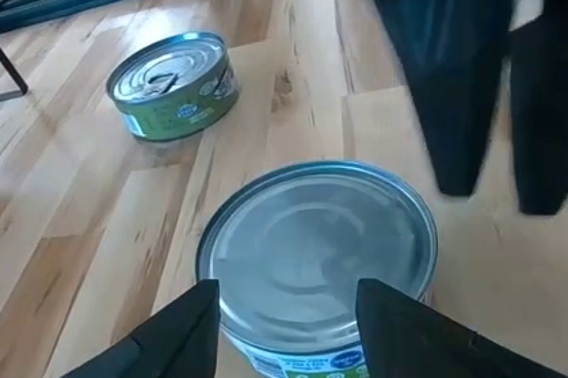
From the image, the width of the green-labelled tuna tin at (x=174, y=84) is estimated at 75 mm.
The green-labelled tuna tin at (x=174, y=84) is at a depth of 274 mm.
